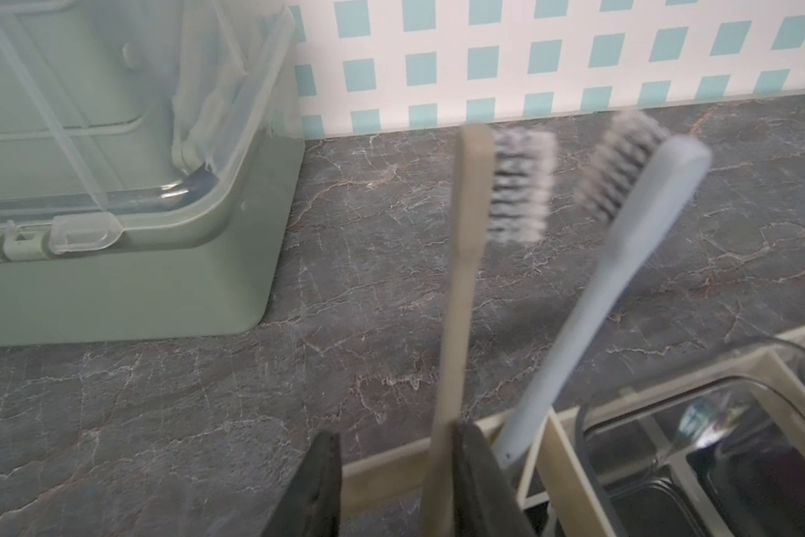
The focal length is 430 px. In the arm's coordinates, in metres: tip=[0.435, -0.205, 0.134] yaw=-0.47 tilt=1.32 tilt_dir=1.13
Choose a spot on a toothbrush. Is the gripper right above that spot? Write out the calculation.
Toothbrush: at (647, 167)
Spot straight below the gripper: (401, 488)
Offset right in the picture ≈ 0.048 m
Offset up in the picture ≈ 0.023 m
Picture right, in the arm's axes = (cos(yaw), sin(yaw)) = (cos(-0.47), sin(-0.47)) = (0.892, -0.453)
Picture up, in the arm's axes = (-sin(yaw), cos(yaw)) = (0.453, 0.892)
Move = offset right · picture right + offset up · picture up = 0.048 · (0.892, -0.453) + 0.023 · (0.453, 0.892) = (0.053, -0.001) m
New position = tip + move = (0.435, -0.205) + (0.053, -0.001) = (0.488, -0.206) m
Distance to move = √(0.053² + (-0.001)²) = 0.053 m
Lined up (within 0.02 m)? 0.053 ≥ 0.02, so no
